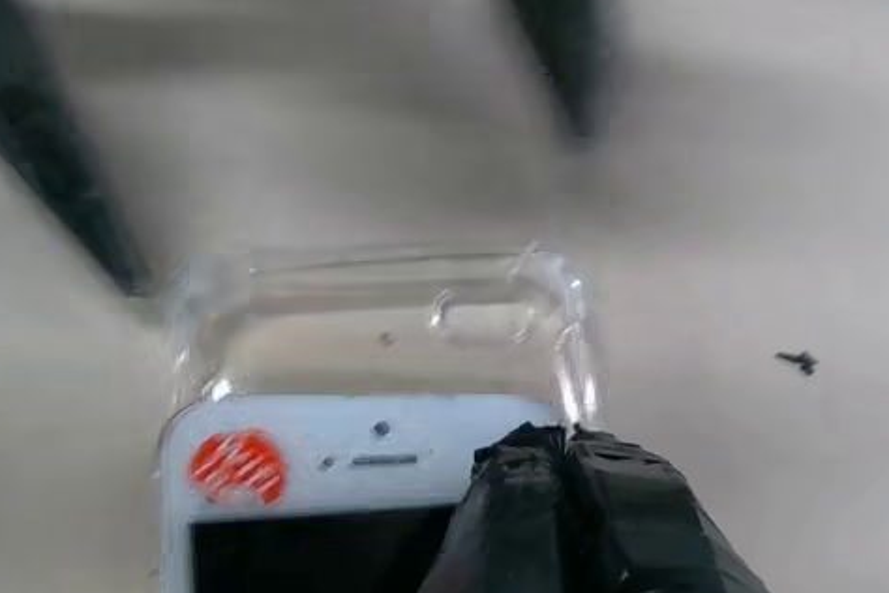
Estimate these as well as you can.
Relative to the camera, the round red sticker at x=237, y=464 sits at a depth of 8.7 cm.
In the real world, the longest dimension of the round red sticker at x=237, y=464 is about 1.1 cm.
